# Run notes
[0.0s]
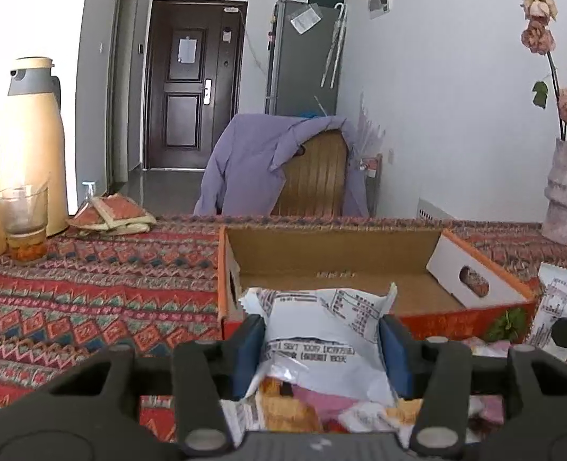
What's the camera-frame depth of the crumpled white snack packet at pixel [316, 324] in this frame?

About 0.131 m.

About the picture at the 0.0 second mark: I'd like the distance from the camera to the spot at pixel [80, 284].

About 0.477 m.

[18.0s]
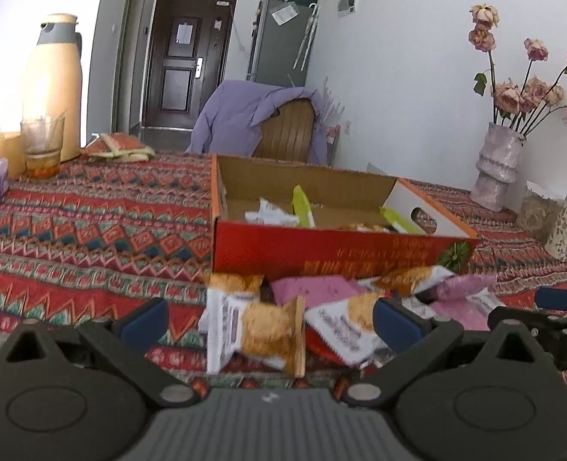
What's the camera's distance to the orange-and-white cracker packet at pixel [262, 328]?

About 0.219 m.

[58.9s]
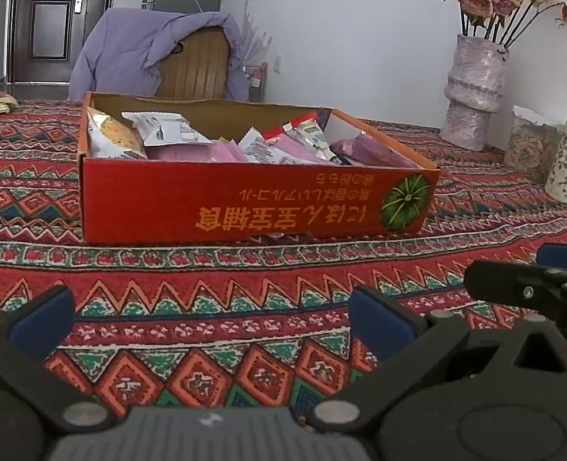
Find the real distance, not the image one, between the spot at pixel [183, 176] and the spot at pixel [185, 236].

About 0.052 m.

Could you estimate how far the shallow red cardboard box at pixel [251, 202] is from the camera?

About 0.335 m.

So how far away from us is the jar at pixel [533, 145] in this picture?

About 0.737 m.

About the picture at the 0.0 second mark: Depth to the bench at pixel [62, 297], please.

About 0.442 m.

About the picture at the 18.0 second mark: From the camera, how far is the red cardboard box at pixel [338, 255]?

About 0.319 m.

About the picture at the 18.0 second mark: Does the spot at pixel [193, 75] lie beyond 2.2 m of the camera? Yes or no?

Yes.

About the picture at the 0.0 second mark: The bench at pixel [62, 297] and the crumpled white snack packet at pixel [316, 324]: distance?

About 0.431 m.

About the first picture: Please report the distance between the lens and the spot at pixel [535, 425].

About 0.053 m.

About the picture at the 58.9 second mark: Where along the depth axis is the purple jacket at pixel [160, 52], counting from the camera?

About 1.183 m.

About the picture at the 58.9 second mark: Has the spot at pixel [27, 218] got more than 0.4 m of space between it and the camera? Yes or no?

No.

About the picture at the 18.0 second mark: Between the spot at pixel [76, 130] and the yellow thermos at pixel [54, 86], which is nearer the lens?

The yellow thermos at pixel [54, 86].

